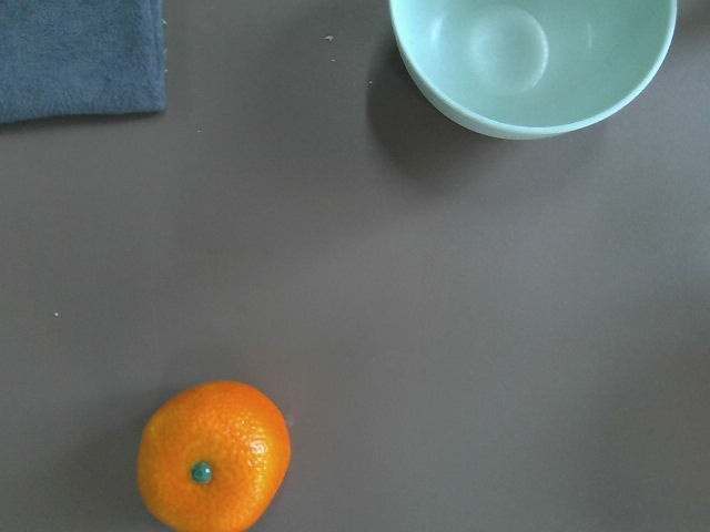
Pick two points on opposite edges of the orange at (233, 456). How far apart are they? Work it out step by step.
Real size ≈ 7.0 cm
Opposite edges: (138, 456), (290, 456)
Size in pixels = 290 − 138 = 152 px
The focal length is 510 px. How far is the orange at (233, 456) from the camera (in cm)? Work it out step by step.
Distance from the camera = focal length × real size ÷ size in pixels = 510 × 7.0 ÷ 152 = 23.5 cm
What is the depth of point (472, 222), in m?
0.29
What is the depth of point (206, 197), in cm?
29.2
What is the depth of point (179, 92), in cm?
29.7
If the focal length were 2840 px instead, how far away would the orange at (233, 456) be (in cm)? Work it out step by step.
Distance from the camera = focal length × real size ÷ size in pixels = 2840 × 7.0 ÷ 152 = 130.8 cm
